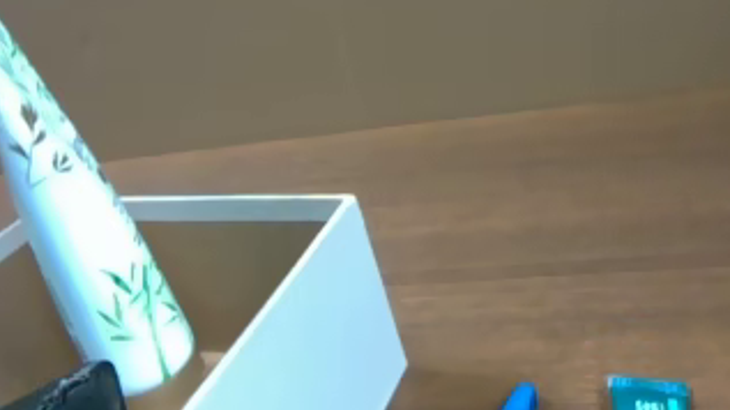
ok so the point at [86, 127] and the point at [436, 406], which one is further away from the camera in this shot the point at [86, 127]
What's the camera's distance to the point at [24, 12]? roughly 27.1 inches
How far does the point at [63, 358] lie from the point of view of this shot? roughly 17.2 inches
